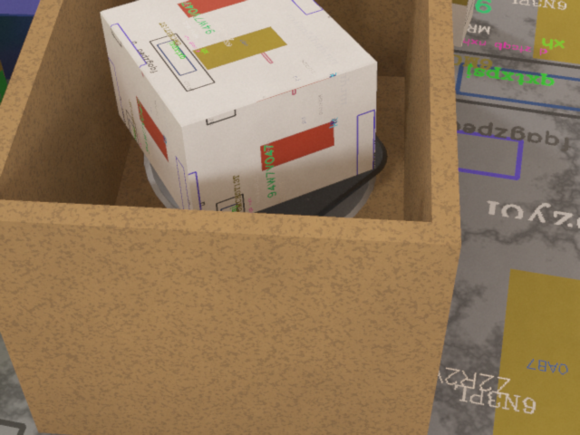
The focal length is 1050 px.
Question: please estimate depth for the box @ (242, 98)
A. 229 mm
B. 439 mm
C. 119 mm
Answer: B

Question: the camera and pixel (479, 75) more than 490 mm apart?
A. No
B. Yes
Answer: B

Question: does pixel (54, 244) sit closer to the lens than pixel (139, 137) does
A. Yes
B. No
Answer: A

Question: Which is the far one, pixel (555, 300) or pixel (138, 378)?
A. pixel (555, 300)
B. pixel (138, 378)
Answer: A

